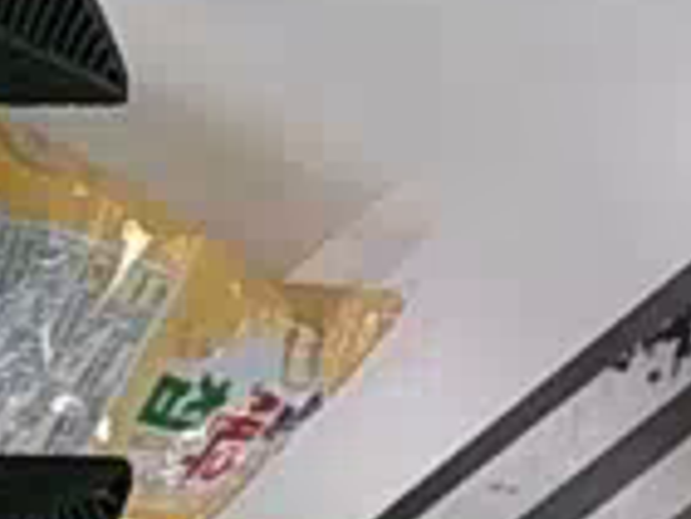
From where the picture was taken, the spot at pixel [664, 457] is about 9.8 feet away.
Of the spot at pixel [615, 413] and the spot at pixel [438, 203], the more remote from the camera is the spot at pixel [615, 413].
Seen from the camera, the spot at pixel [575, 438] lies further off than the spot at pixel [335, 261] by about 7.0 feet.
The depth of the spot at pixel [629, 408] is 8.6 feet.
